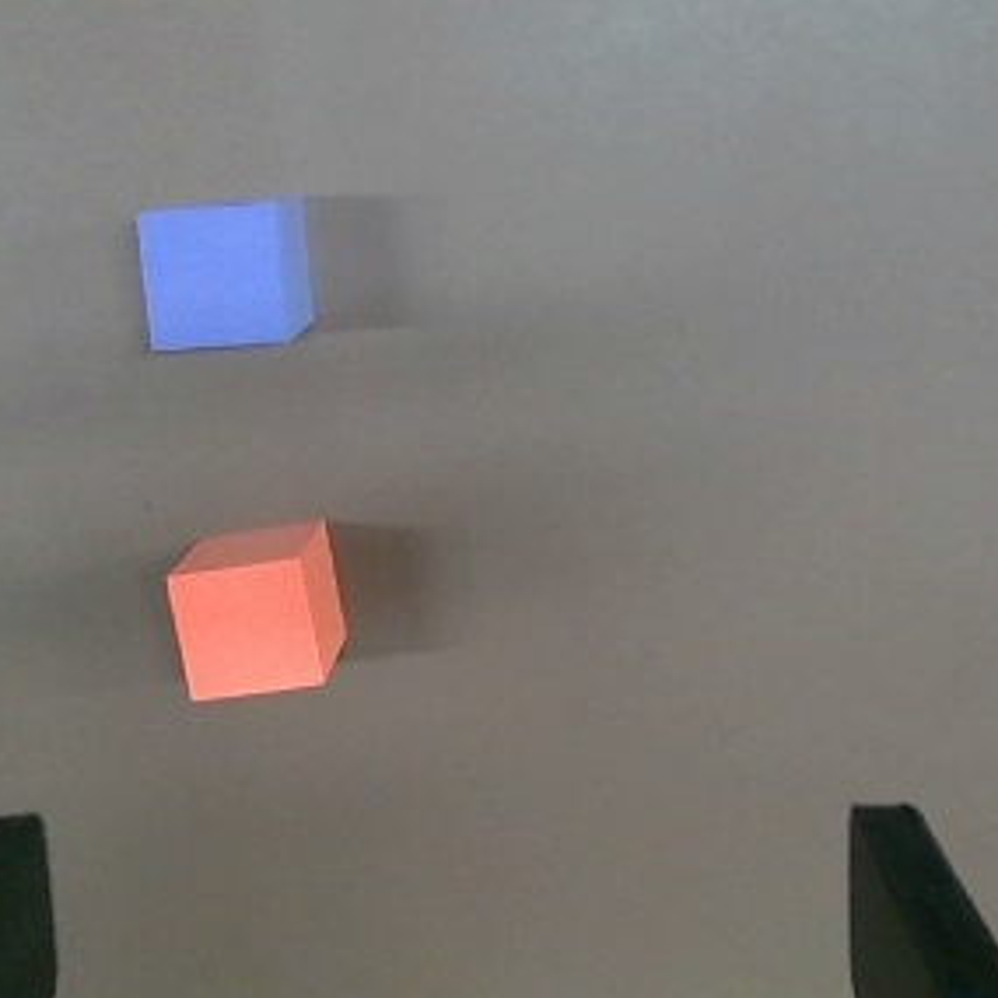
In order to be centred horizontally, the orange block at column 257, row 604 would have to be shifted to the right.
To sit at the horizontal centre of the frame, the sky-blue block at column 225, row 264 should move right.
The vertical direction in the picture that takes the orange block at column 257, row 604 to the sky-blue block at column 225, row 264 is up.
